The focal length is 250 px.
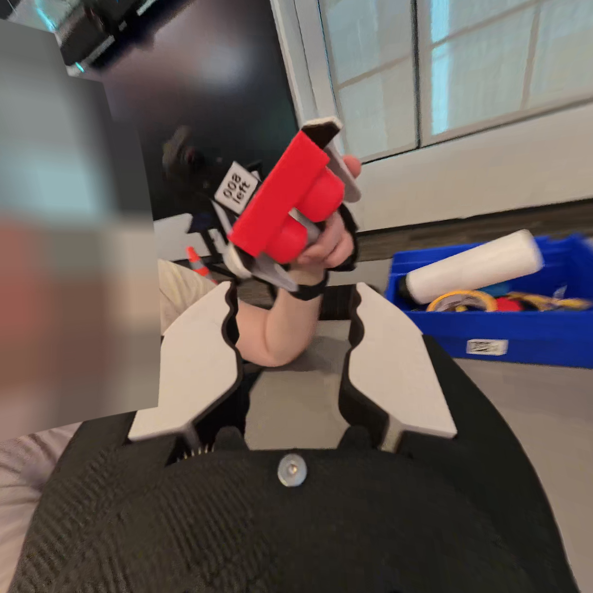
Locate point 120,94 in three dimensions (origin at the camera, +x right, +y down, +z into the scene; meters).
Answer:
(-1.062, -1.215, 1.500)

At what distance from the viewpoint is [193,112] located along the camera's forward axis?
141.0 cm

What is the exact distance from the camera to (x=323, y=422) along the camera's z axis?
14.56 inches

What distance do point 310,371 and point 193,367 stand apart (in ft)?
1.326

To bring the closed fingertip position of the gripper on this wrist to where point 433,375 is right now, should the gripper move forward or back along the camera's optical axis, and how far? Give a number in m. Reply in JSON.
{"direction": "back", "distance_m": 0.070}

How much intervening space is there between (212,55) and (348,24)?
64.59 inches

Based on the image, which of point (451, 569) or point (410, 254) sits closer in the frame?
point (451, 569)

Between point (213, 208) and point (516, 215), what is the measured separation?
2.769m

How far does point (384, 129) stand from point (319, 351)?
2677mm

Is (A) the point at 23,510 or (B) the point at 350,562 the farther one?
(A) the point at 23,510

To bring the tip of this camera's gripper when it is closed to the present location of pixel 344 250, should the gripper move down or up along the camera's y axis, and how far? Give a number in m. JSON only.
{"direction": "up", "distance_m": 0.037}

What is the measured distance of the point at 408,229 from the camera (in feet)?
9.019

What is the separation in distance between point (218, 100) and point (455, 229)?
7.484 feet

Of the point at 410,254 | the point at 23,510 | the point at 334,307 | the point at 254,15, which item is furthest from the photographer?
the point at 254,15

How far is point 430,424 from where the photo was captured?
0.204 feet

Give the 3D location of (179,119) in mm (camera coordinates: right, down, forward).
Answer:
(-686, -1041, 1459)

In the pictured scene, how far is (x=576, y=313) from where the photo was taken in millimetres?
283

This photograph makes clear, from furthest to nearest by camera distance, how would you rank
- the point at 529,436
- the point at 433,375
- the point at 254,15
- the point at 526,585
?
the point at 254,15 > the point at 529,436 > the point at 433,375 > the point at 526,585

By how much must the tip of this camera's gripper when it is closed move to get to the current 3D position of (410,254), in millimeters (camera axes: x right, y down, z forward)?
(242, -82, 383)

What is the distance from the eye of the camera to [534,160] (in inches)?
82.59

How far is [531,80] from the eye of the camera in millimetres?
1907

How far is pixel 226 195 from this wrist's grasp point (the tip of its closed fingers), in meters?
0.151

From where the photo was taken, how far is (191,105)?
1.394m

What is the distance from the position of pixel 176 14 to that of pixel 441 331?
70.55 inches

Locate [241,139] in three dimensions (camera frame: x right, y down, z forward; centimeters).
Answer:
(-31.1, -88.5, 140.5)

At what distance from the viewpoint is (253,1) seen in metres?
1.064

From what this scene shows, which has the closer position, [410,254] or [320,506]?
[320,506]
